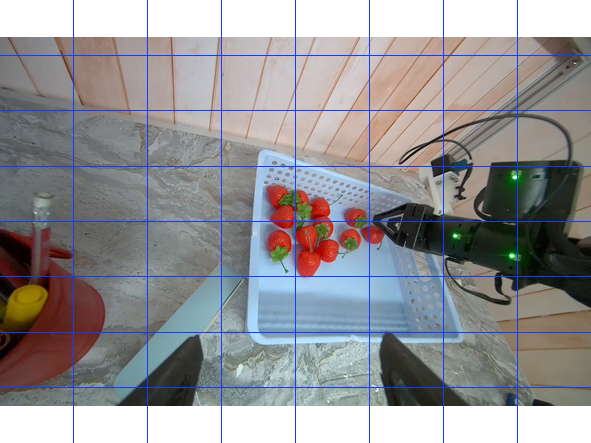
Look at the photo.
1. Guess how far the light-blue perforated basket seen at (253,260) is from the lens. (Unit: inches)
Somewhere near 9.2 in.
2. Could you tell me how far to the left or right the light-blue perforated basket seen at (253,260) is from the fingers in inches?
1.6 in left, roughly.
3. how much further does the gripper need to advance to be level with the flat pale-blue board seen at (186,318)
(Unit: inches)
About 3.3 in.
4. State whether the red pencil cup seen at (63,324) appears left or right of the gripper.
For the red pencil cup seen at (63,324), it's left.
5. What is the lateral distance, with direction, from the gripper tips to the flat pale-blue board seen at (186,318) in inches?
Should be 4.1 in left.
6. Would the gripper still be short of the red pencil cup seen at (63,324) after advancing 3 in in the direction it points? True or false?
False.
